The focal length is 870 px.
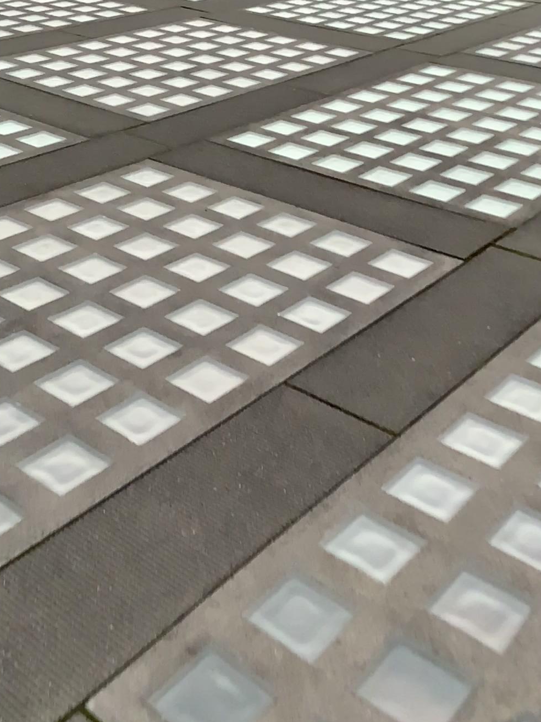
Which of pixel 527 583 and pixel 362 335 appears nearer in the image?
pixel 527 583

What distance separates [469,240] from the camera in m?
3.53

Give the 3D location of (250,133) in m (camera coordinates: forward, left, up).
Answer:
(4.58, 0.10, 1.19)

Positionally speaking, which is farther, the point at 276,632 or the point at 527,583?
the point at 527,583

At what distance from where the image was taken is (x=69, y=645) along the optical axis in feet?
5.62

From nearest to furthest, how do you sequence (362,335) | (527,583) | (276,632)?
(276,632)
(527,583)
(362,335)

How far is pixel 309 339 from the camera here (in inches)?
110

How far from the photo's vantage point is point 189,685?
1.66 meters

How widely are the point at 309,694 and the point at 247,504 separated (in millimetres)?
547

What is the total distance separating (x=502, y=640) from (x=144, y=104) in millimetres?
3941

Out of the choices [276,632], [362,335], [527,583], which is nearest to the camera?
[276,632]

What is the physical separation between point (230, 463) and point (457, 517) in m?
0.58

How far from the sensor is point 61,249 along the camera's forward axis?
333 cm

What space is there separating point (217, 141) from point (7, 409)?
2447mm

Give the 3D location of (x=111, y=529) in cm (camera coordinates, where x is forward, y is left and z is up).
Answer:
(201, 37, -39)

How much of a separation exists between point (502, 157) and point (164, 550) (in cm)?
315

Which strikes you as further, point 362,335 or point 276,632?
point 362,335

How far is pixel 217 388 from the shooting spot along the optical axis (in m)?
2.54

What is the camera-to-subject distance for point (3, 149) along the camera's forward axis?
428cm

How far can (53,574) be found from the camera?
1.88 meters

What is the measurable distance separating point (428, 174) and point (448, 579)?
2.63 meters

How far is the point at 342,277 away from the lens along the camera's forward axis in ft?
10.5

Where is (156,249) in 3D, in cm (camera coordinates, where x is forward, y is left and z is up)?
(336, 44, 43)
